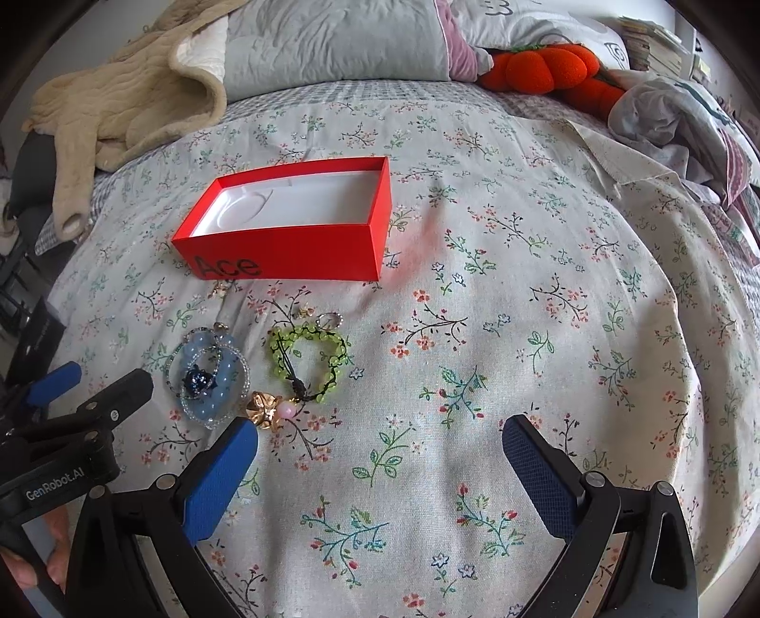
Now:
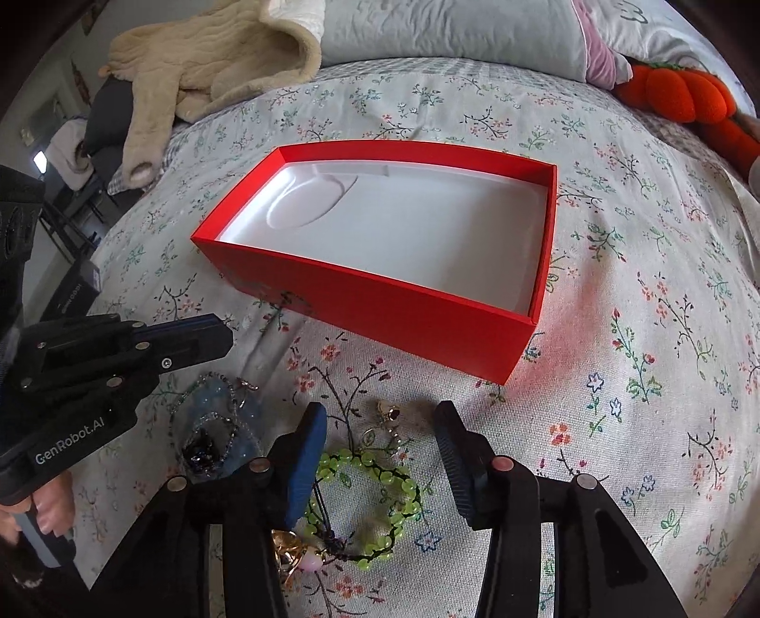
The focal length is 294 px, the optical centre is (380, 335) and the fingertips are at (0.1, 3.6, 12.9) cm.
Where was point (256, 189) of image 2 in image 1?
[208, 206]
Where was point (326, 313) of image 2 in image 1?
[267, 268]
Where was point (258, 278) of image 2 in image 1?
[221, 256]
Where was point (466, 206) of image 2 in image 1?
[338, 192]
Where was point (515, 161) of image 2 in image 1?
[362, 161]
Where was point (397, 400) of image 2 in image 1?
[318, 302]
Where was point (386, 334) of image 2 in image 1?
[304, 268]
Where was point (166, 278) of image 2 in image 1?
[138, 287]
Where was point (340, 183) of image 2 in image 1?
[262, 196]
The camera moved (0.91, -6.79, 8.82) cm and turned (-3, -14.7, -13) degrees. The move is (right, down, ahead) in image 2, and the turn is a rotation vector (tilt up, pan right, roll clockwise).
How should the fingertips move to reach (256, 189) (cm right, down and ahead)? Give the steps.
Match in image 1: (208, 206)
Lens distortion: too large to triangulate
Depth ≈ 16.5 cm
Right of the camera ≈ -8.2 cm
Down from the camera ≈ -9.7 cm
From the fingertips = (right, down, depth) - fingertips = (-8.2, -9.7, 16.5) - (0.1, 3.6, 12.9) = (-8.3, -13.3, 3.6) cm
Between the fingers? no
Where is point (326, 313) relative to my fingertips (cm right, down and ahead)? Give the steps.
Match in image 1: (267, 268)
Lens distortion: too large to triangulate
Depth ≈ 14.2 cm
Right of the camera = (x - centre x) × depth / focal length = (326 - 380) × 14.2 / 294 = -2.6 cm
Down from the camera = (y - centre y) × depth / focal length = (313 - 335) × 14.2 / 294 = -1.1 cm
From the fingertips = (right, down, depth) - fingertips = (-2.6, -1.1, 14.2) - (0.1, 3.6, 12.9) = (-2.7, -4.7, 1.3) cm
Between the fingers? no
